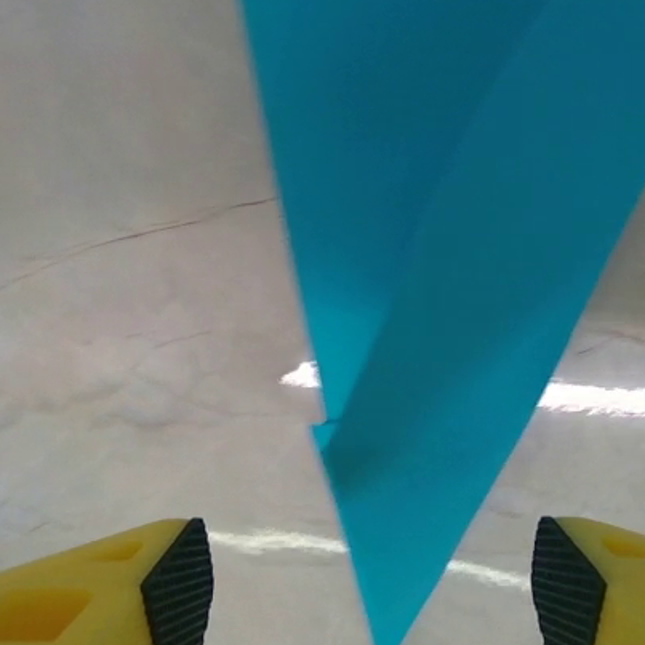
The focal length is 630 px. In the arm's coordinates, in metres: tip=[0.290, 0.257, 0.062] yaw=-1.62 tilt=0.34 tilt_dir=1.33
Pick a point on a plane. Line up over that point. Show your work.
Plane: at (472, 232)
Spot straight below the gripper: (445, 388)
Error right in the image ≈ 0.004 m
Error up in the image ≈ 0.035 m
Image right, in the arm's axes = (cos(yaw), sin(yaw)) = (cos(-1.62), sin(-1.62)) = (-0.049, -0.999)
Image up, in the arm's axes = (-sin(yaw), cos(yaw)) = (0.999, -0.049)
Move = error right × image right + error up × image up = 0.004 × (-0.049, -0.999) + 0.035 × (0.999, -0.049) = (0.035, -0.006) m
Target = tip + move = (0.290, 0.257) + (0.035, -0.006) = (0.325, 0.251) m
Distance to move = √(0.035² + (-0.006)²) = 0.036 m
Lined up to begin with (within 0.02 m)? 0.036 ≥ 0.02, so no
